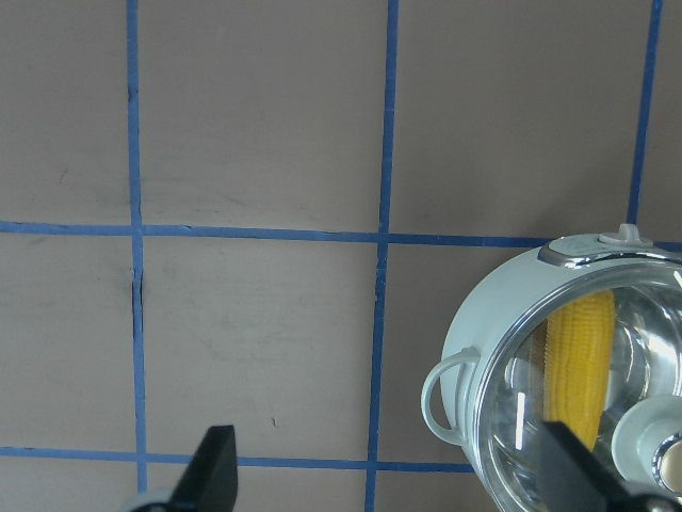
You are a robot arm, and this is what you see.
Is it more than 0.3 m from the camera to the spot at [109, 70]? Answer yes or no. yes
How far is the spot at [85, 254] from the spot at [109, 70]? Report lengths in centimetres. 17.5
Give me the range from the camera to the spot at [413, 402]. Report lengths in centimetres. 50.2
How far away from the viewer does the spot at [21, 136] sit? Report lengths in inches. 18.3
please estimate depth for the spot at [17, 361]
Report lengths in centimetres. 49.6
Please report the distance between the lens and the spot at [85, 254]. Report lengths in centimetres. 48.1
